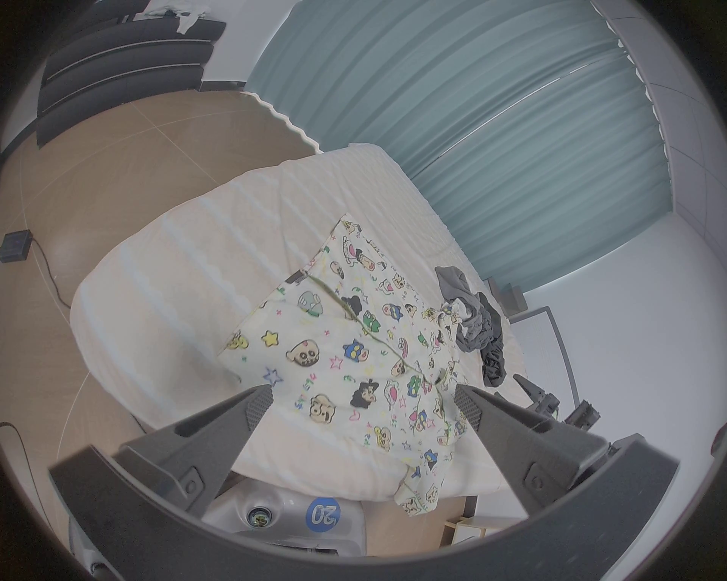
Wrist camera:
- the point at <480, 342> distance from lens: 26.3 inches
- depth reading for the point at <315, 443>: 8.7 inches
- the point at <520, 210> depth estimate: 49.9 inches
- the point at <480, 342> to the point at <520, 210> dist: 52.7 inches
